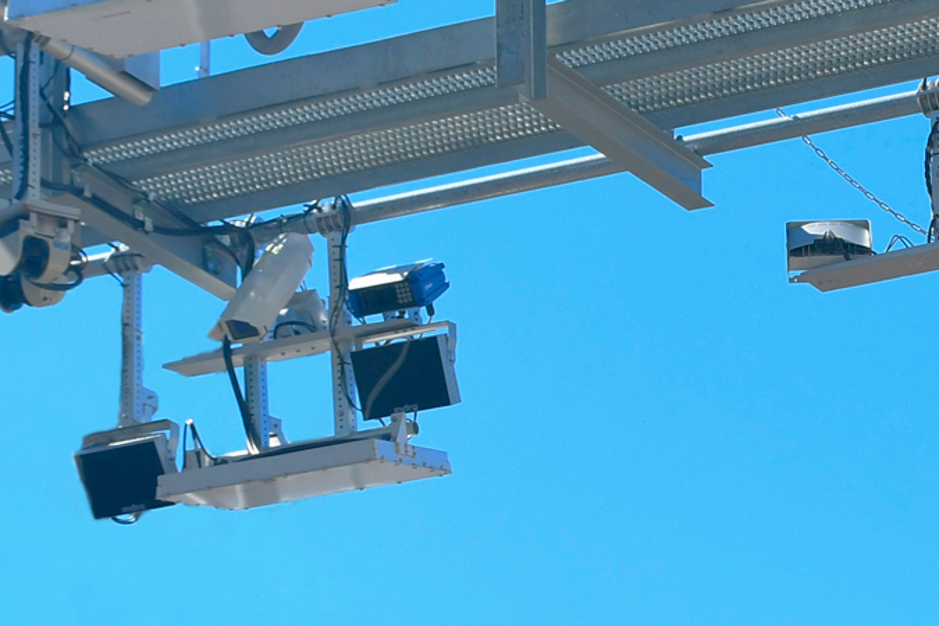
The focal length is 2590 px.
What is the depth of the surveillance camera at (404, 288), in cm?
773.0
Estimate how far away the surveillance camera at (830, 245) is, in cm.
698.4
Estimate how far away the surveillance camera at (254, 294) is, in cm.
721.5
